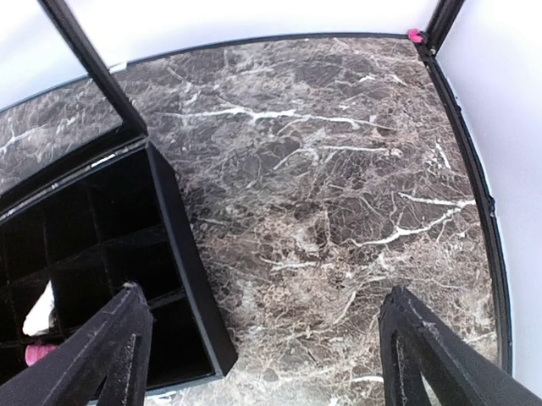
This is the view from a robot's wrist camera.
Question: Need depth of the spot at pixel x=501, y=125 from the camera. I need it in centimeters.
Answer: I'd say 31.8cm.

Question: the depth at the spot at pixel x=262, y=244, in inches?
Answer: About 12.6in from the camera.

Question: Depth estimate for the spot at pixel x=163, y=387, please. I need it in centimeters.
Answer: The spot at pixel x=163, y=387 sits about 21.1cm away.

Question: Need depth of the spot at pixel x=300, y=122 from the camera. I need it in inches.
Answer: 14.3in.

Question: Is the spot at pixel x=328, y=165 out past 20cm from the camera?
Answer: Yep

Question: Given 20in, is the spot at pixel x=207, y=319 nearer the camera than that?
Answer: Yep

